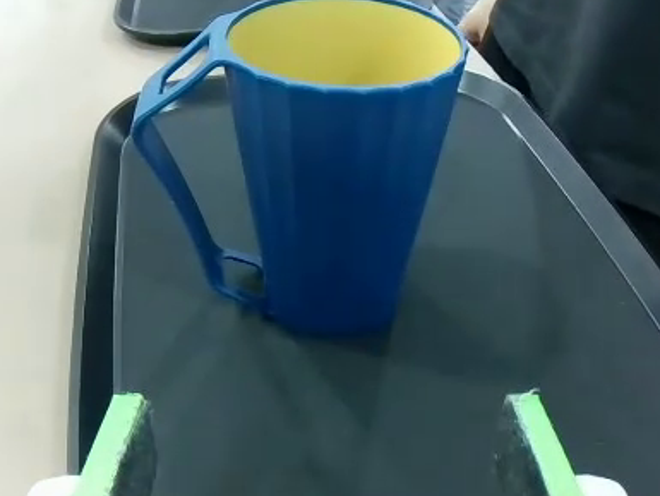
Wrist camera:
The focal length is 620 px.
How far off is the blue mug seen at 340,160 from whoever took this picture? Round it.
Somewhere near 0.18 m.
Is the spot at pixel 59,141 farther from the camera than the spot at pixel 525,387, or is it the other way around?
The spot at pixel 59,141 is deeper.
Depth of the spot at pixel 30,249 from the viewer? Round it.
0.29 m or so.
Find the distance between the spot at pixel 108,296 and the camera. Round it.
It's about 0.26 m away.
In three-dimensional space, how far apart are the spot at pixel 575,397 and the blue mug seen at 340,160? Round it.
Somewhere around 0.14 m.
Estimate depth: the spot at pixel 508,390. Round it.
About 0.24 m.
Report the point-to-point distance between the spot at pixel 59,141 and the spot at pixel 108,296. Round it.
Roughly 0.15 m in a straight line.
